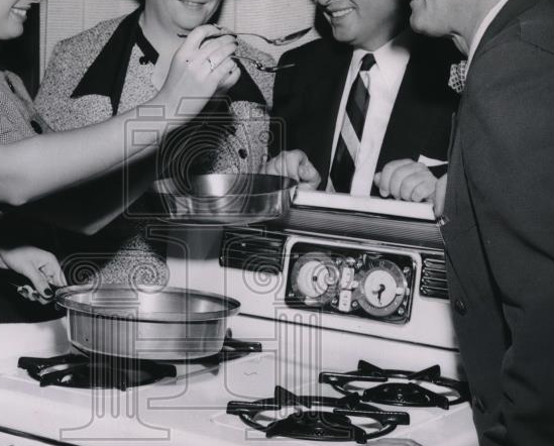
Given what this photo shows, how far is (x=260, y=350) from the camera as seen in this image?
1.83 metres

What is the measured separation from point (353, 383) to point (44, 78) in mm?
847

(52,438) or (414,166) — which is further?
(414,166)

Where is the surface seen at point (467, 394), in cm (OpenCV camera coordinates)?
(32, 29, 167)

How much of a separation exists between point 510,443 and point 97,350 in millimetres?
695

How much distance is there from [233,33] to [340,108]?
0.83 feet

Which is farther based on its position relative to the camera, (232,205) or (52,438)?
(232,205)

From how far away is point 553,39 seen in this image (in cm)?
133

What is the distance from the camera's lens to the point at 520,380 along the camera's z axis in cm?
129

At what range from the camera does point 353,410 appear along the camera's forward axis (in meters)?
1.55

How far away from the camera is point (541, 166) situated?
4.15 feet

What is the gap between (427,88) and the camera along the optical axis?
5.89 feet

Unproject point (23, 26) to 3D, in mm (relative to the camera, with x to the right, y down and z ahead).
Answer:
(-496, -385, 1828)

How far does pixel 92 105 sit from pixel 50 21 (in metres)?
0.19

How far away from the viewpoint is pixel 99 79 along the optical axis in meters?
1.88

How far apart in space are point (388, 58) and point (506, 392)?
0.75 meters

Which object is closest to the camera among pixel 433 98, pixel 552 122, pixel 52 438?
pixel 552 122

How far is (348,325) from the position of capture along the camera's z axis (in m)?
1.80

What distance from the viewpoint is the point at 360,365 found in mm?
1777

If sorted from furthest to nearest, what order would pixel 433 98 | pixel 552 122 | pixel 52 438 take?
pixel 433 98 > pixel 52 438 > pixel 552 122

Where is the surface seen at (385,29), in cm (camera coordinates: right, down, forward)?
(21, -37, 181)

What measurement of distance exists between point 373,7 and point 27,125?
0.69 m

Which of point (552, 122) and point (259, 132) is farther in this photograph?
point (259, 132)
